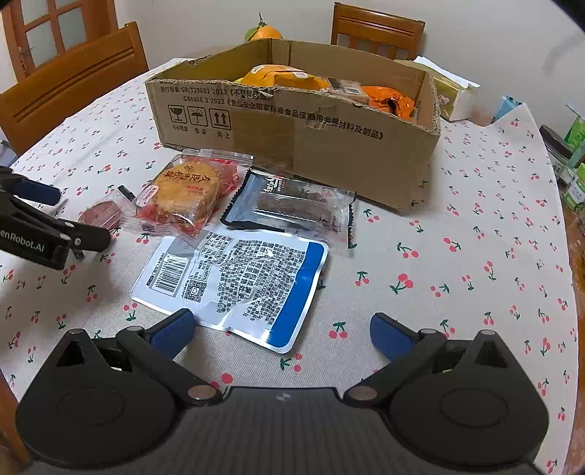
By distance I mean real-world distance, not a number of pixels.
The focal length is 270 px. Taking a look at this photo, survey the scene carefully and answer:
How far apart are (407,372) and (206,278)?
13.0cm

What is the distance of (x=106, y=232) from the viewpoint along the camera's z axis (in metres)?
0.17

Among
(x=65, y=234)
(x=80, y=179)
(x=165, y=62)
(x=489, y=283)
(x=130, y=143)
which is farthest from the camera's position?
(x=165, y=62)

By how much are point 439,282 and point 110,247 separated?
0.799 ft

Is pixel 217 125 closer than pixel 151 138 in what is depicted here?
Yes

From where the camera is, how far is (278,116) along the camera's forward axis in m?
0.18

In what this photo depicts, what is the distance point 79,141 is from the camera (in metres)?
0.28

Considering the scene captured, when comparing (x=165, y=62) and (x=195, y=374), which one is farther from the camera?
(x=165, y=62)

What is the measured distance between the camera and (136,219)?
0.20m

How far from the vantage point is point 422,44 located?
31.28 inches

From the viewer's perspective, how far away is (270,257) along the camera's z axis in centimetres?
17.1

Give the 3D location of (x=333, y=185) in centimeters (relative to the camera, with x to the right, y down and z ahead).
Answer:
(4.0, -5.2, 20.8)

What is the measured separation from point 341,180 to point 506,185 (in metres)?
0.24

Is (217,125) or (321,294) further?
(217,125)

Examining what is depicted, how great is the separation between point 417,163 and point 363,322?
0.11m

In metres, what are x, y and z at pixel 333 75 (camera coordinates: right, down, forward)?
(0.076, -0.262, 0.343)

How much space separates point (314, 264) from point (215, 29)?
5.260 ft

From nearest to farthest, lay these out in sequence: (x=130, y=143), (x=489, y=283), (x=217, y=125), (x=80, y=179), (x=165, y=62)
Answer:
(x=489, y=283) → (x=217, y=125) → (x=80, y=179) → (x=130, y=143) → (x=165, y=62)

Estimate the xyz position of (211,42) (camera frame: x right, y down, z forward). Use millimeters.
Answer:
(-410, -1194, 1186)

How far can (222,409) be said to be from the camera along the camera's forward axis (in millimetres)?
50

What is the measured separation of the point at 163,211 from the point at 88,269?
0.250 feet

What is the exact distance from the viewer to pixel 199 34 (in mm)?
1157

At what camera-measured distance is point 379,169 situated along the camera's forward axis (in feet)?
0.58
